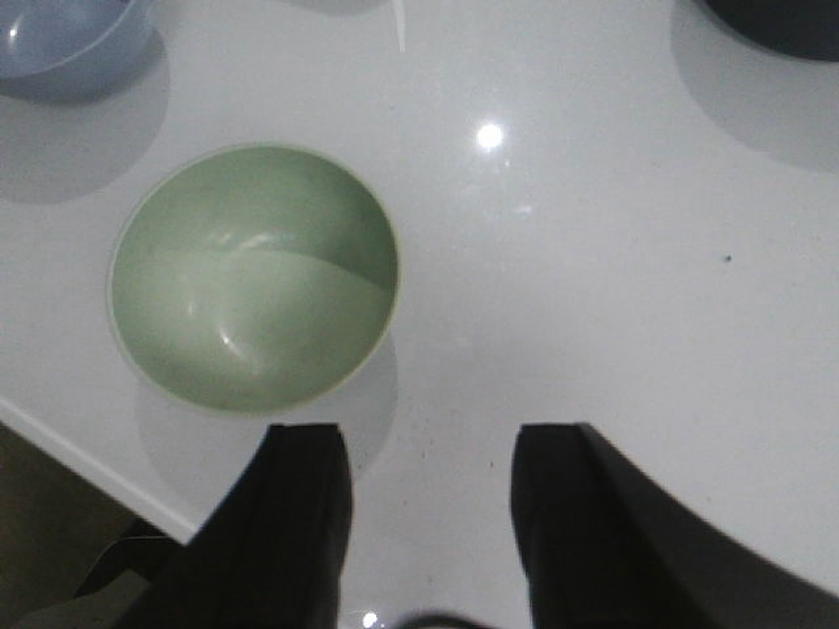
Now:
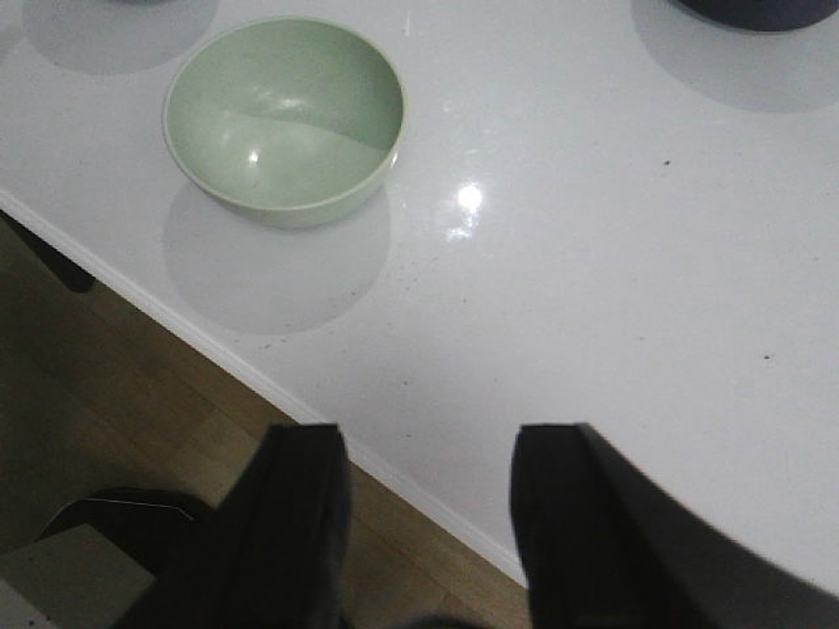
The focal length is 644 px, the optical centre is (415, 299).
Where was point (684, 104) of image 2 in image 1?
[744, 169]
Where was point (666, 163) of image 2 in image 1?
[727, 258]
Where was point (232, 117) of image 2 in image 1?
[196, 262]
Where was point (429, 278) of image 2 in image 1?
[447, 438]
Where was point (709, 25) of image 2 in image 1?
[769, 54]
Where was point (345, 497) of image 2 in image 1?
on the gripper
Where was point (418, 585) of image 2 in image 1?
hidden
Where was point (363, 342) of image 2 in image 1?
[376, 532]
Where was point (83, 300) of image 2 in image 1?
hidden
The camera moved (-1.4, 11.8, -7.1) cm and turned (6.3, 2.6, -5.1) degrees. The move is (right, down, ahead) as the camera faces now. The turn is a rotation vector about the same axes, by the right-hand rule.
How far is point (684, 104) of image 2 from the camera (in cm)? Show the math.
Match in image 1: (744, 169)
Lens distortion: small
With the camera's turn undone = (744, 169) rotated by (-6.3, -2.6, 5.1) degrees = (711, 271)
Parallax in y = 271 − 104 = 167 px
Pixels from centre = 271 − 299 = -28 px
Depth = (focal length × move down − pixels from centre × move ahead) / parallax = (644 × 11.8 − (-28) × (-7.1)) / 167 = (7599.2 − 198.8) / 167 = 7400.4 / 167 = 44.3 cm
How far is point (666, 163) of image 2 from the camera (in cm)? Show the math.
Match in image 1: (727, 258)
Lens distortion: small
With the camera's turn undone = (727, 258) rotated by (-6.3, -2.6, 5.1) degrees = (691, 355)
Parallax in y = 355 − 163 = 192 px
Pixels from centre = 355 − 299 = 56 px
Depth = (focal length × move down − pixels from centre × move ahead) / parallax = (644 × 11.8 − 56 × (-7.1)) / 192 = (7599.2 − (-397.6)) / 192 = 7996.8 / 192 = 41.6 cm
